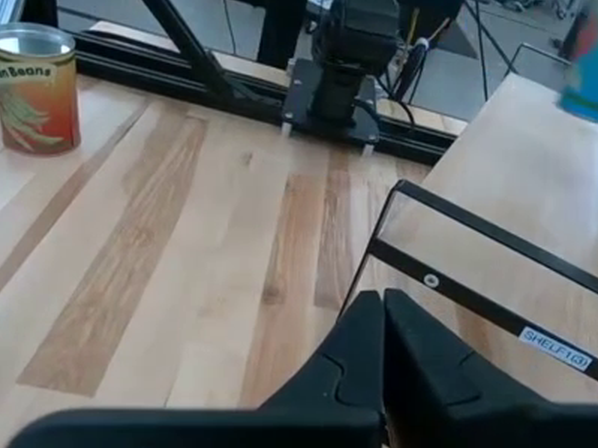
Of the surface at (188, 400) and the surface at (388, 250), the shallower in depth is the surface at (388, 250).
The surface at (340, 0) lies at roughly 0.540 m from the camera.
Comparing how far the surface at (6, 384) and the surface at (297, 310) are from the camera, the nearer is the surface at (6, 384).
From the camera's viewpoint, the closer of the surface at (345, 170) and the surface at (318, 298) is the surface at (318, 298).
